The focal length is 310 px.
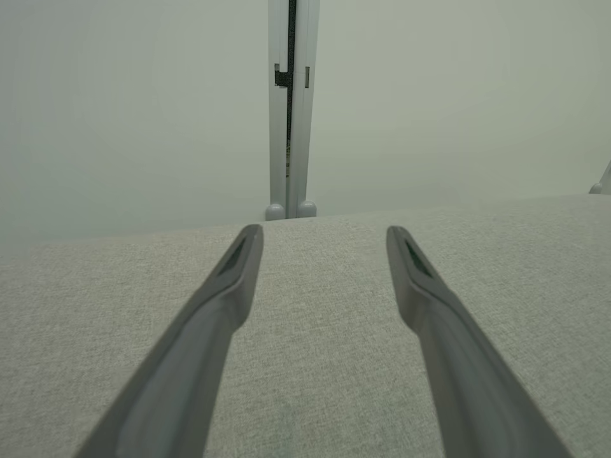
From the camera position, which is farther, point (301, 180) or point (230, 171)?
point (301, 180)

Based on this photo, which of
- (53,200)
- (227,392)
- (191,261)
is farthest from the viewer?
(53,200)

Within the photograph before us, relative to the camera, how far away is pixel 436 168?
709mm

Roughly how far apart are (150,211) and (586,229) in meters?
0.66

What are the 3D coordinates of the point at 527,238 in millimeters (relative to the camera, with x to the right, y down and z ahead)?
(236, 10, 319)

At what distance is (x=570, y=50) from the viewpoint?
0.65 m

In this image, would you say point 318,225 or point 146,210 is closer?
point 318,225

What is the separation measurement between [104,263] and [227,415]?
173 millimetres

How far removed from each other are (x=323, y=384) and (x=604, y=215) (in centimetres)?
46.3

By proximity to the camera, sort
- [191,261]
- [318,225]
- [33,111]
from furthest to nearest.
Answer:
[33,111] > [318,225] > [191,261]

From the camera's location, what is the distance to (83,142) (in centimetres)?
49.8

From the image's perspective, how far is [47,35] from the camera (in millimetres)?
417

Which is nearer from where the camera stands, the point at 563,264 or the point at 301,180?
the point at 563,264

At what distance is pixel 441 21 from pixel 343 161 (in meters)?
0.31

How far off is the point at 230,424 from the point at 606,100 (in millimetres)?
1112

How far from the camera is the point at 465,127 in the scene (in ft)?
2.21

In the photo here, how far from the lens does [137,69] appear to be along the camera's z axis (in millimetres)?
466

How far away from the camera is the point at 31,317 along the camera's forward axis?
199 millimetres

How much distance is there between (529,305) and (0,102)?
69.5cm

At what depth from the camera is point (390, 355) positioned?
0.603 feet

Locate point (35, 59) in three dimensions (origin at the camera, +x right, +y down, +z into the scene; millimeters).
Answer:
(-386, -242, 427)

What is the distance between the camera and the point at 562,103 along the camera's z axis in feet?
2.35

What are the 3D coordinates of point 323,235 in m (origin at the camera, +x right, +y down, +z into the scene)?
(0.018, 0.006, 0.307)
